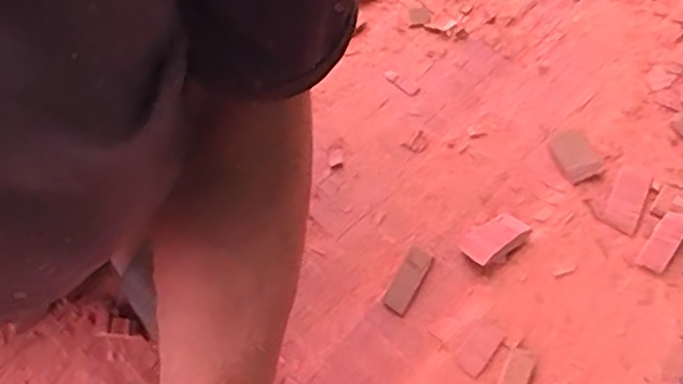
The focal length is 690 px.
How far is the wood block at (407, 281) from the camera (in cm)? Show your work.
Endpoints: (425, 250), (389, 311)
True size ≈ 5.2 cm
Apparent size = sqrt((425 - 389)^2 + (311 - 250)^2) = 71 px
Distance from the camera = focal length * true size / apparent size = 690 * 5.2 / 71 = 50.5 cm
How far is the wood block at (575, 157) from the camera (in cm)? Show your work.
Endpoints: (559, 131), (590, 179)
True size ≈ 4.6 cm
Apparent size = sqrt((590 - 559)^2 + (179 - 131)^2) = 57 px
Distance from the camera = focal length * true size / apparent size = 690 * 4.6 / 57 = 55.7 cm
